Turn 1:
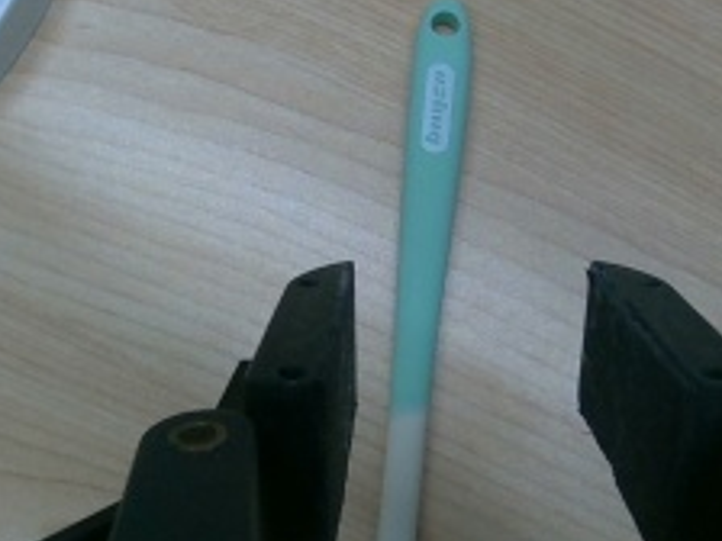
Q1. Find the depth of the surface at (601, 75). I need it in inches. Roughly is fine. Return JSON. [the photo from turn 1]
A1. {"answer_in": 7}

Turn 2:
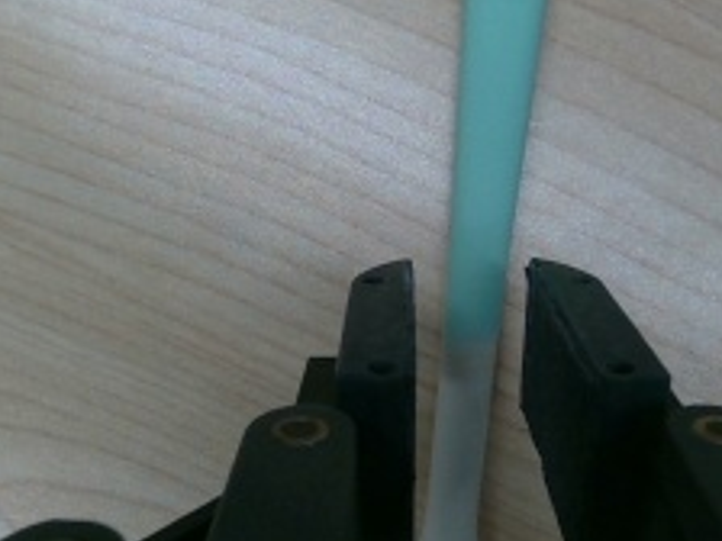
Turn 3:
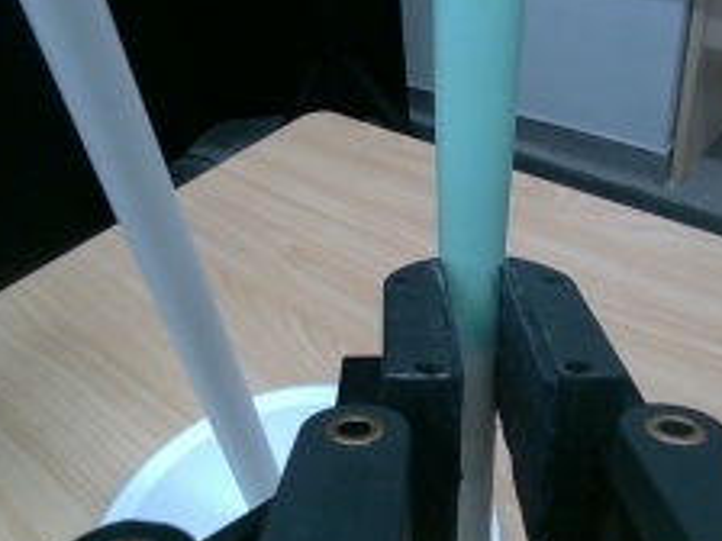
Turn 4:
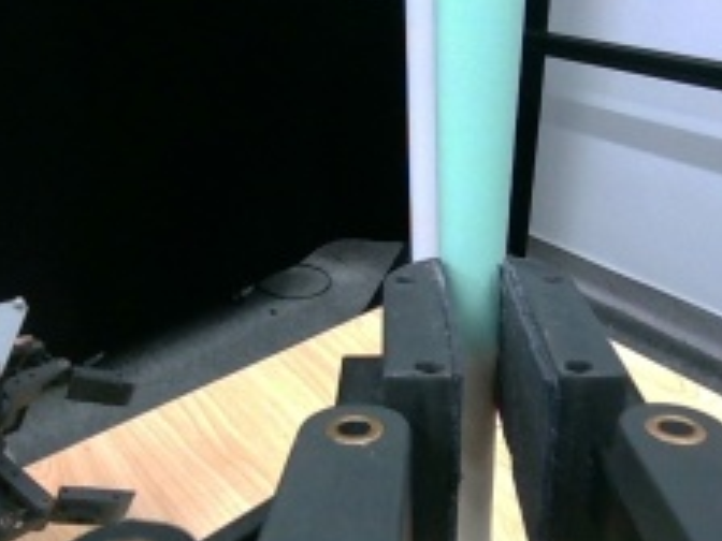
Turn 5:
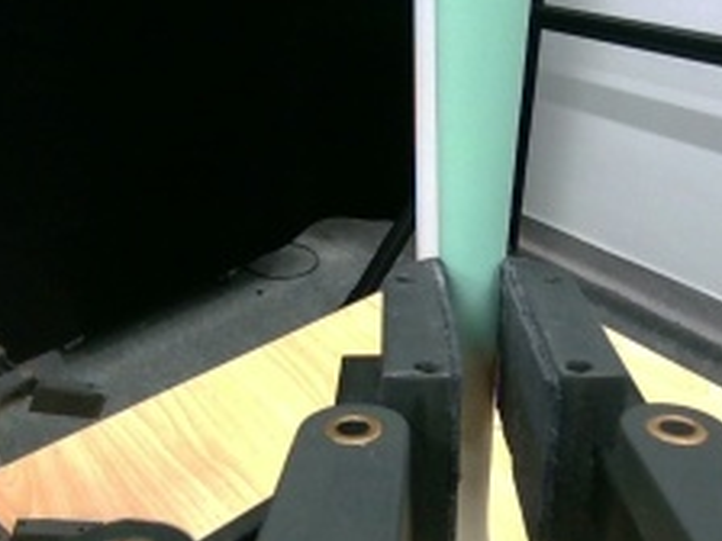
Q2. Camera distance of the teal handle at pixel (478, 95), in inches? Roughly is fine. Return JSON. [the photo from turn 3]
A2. {"answer_in": 3}

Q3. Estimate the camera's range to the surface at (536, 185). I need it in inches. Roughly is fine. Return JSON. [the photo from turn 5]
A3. {"answer_in": 73}

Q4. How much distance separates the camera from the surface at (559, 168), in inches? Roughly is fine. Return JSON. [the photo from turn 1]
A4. {"answer_in": 7}

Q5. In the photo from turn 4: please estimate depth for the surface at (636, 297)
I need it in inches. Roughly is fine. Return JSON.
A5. {"answer_in": 69}

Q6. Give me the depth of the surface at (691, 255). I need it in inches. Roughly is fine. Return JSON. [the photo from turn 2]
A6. {"answer_in": 5}

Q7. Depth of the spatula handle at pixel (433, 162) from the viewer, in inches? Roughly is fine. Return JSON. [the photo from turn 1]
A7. {"answer_in": 7}

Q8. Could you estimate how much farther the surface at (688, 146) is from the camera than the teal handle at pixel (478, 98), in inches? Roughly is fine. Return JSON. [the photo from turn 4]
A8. {"answer_in": 55}

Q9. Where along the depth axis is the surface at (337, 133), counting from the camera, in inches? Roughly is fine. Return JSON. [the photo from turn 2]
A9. {"answer_in": 5}

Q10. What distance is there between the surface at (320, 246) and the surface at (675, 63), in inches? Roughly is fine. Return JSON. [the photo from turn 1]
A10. {"answer_in": 4}

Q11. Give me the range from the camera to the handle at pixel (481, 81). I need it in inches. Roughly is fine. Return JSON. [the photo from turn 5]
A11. {"answer_in": 3}

